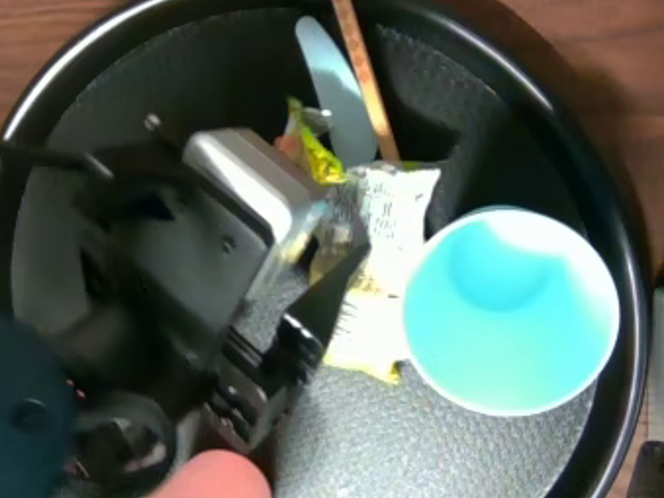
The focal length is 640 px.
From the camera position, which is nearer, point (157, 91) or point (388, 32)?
point (388, 32)

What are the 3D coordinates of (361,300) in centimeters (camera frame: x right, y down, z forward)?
(1.4, 2.4, 29.8)

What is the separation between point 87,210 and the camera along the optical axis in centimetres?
21.7

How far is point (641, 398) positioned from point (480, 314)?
80 mm

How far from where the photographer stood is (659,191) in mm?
292

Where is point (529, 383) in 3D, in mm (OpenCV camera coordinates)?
(76, 52, 245)

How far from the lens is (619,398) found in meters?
0.297

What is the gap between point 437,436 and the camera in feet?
1.098

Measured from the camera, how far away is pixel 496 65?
0.280 metres

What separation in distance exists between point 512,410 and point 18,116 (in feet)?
0.921

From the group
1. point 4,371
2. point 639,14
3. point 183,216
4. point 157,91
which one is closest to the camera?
point 4,371

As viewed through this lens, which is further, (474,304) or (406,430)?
(406,430)

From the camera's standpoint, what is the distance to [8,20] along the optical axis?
1.127 ft

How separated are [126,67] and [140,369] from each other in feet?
0.592

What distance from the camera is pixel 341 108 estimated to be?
0.998 ft

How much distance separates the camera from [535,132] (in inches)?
11.46

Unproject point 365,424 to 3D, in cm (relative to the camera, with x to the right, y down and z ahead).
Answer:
(1.8, 9.5, 34.2)

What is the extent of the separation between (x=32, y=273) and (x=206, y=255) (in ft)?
0.700

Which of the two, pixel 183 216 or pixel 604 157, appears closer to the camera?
pixel 183 216

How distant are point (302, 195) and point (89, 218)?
77 millimetres

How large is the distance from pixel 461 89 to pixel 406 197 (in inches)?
2.23

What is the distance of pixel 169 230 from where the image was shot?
0.205 metres

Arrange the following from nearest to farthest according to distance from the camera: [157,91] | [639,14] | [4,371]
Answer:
1. [4,371]
2. [639,14]
3. [157,91]
